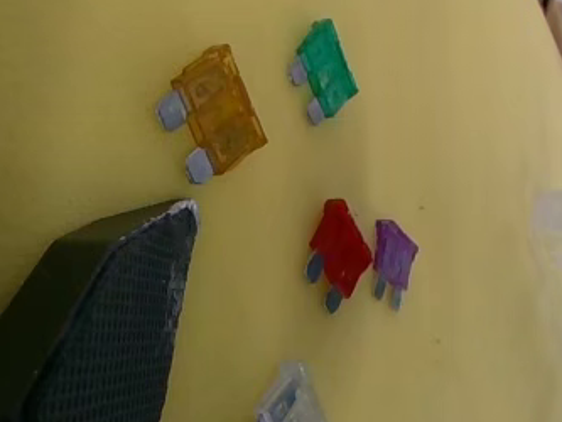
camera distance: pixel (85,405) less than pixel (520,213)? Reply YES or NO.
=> YES
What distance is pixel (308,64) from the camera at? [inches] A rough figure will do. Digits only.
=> 6
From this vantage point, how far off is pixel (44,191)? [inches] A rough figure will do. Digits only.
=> 4
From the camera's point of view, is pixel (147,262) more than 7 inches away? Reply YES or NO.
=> NO
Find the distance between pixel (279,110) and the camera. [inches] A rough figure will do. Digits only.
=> 6
